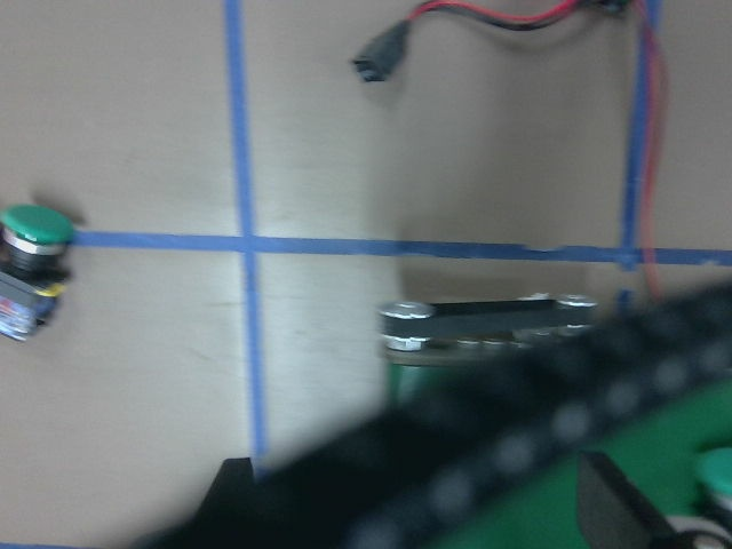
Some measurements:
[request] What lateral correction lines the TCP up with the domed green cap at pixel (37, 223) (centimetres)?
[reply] 21.2 left
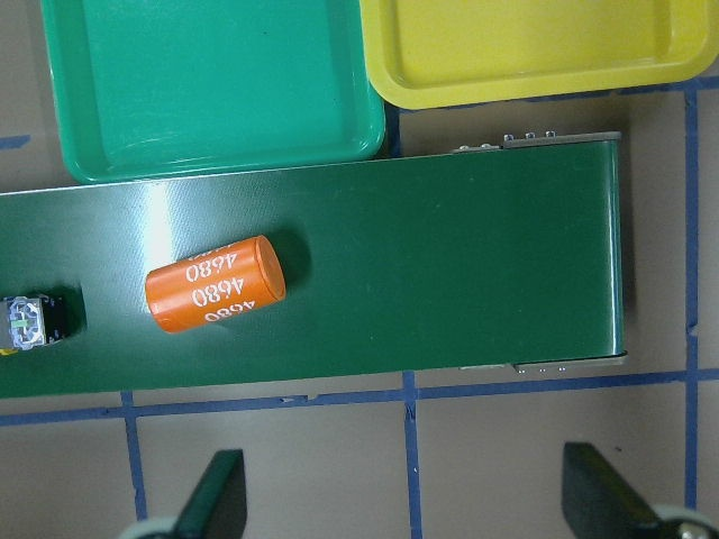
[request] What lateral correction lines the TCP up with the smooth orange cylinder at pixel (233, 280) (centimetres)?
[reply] 9.6 left
